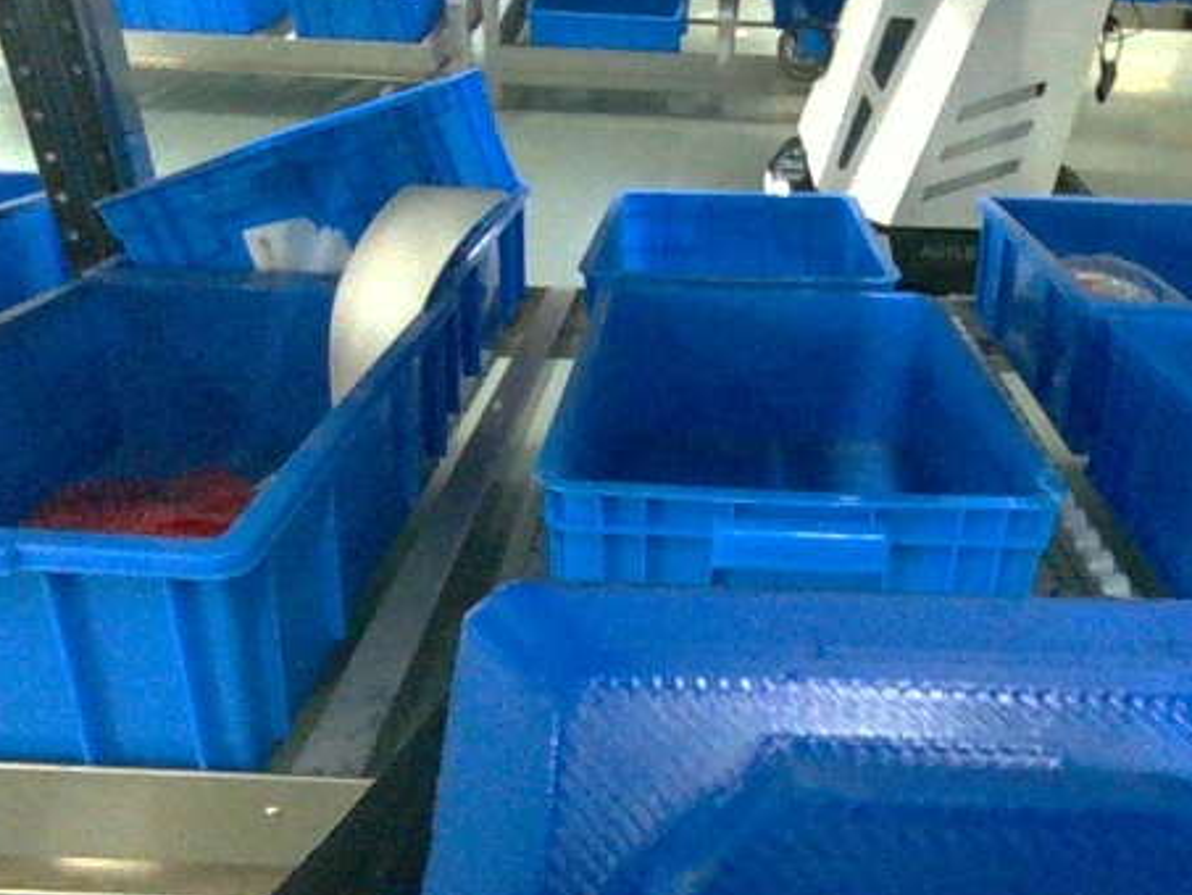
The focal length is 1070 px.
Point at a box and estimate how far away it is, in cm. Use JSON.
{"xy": [835, 430], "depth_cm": 105.5}
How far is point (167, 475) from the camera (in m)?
0.96
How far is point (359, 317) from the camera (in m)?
0.94
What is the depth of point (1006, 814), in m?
0.08
